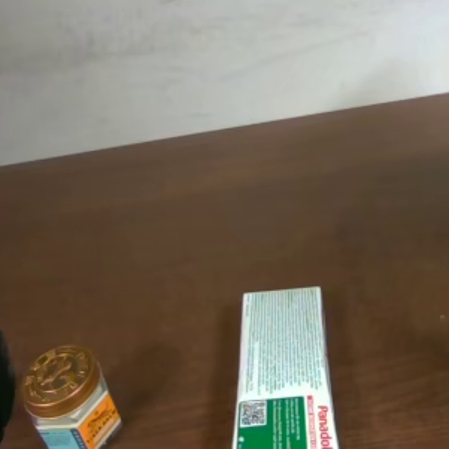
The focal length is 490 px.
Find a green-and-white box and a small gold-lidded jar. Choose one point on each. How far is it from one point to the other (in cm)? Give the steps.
Green-and-white box: pixel (284, 404), depth ≈ 24.2 cm
Small gold-lidded jar: pixel (67, 402), depth ≈ 23.8 cm
Gap across the image ≈ 10.7 cm
Depth gap = 24.2 − 23.8 = 0.4 cm
Total distance = √(gap across the image² + depth gap²) = √(10.7² + 0.4²) = 10.7 cm
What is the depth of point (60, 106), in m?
0.61
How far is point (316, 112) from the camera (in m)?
0.63
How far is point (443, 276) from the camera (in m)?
0.34
